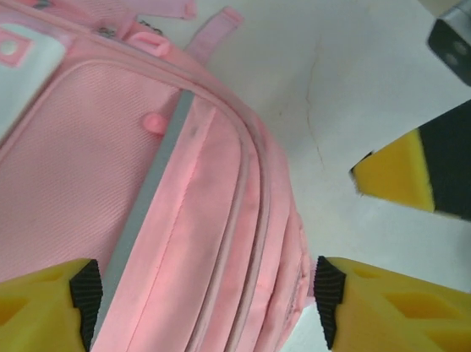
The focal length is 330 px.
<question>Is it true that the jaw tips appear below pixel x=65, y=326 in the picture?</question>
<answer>No.</answer>
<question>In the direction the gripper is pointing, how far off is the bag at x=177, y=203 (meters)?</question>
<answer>0.109 meters.</answer>
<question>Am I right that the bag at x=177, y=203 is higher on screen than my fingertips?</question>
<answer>Yes.</answer>
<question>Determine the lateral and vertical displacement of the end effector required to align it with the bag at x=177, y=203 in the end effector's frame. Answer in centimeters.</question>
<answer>It's 1.8 centimeters to the left and 5.1 centimeters down in the gripper's frame.</answer>
